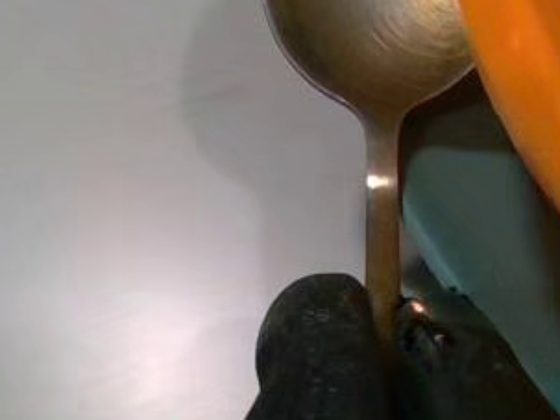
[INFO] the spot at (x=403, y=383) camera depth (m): 0.078
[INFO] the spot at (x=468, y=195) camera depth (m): 0.121
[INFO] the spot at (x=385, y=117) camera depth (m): 0.117
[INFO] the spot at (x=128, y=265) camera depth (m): 0.151
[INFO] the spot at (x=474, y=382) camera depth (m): 0.069
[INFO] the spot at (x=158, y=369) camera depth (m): 0.137
